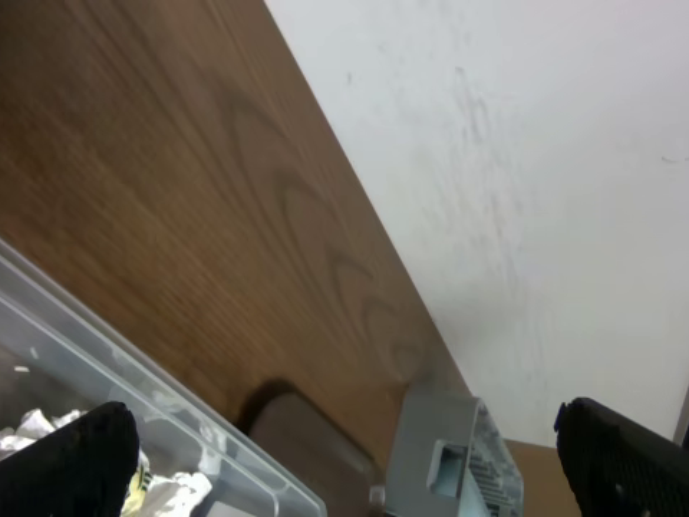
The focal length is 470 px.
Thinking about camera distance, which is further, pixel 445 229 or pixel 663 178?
pixel 445 229

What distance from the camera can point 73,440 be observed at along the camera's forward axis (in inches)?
2.95

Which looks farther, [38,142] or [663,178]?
[663,178]

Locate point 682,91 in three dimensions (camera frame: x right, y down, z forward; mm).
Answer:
(255, -126, 348)

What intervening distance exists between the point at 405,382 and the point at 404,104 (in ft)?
1.279

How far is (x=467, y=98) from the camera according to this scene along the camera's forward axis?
40.5 cm

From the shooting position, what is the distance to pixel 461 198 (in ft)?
1.668

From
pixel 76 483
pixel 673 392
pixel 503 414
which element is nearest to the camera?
pixel 76 483

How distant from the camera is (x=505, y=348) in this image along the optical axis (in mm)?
760

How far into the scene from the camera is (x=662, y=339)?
2.023ft

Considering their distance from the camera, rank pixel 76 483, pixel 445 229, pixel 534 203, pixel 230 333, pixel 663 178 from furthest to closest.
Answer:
pixel 445 229
pixel 534 203
pixel 663 178
pixel 230 333
pixel 76 483

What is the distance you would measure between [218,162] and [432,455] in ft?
1.484

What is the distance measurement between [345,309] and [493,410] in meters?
0.653

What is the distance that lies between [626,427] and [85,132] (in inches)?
11.05

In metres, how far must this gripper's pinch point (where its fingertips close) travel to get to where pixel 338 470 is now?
0.441

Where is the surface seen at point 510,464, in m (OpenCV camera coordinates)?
(0.303, 0.376, 0.847)

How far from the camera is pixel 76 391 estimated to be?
249 millimetres

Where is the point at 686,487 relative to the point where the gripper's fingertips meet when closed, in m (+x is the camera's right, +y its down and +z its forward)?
(0.047, -0.003, -0.033)

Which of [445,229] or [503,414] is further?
[503,414]

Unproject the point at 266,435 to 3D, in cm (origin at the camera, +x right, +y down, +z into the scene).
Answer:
(-6.6, 14.9, 39.0)

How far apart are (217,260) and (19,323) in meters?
0.139

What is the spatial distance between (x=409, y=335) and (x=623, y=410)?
465mm

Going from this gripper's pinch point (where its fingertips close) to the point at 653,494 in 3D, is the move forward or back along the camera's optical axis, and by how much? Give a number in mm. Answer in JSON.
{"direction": "back", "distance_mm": 27}

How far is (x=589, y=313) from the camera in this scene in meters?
0.615

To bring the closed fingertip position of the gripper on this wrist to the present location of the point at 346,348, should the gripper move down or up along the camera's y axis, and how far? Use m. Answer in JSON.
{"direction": "down", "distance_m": 0.064}

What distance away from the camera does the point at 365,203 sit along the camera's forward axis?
54.4cm

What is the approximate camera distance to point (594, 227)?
0.486 meters
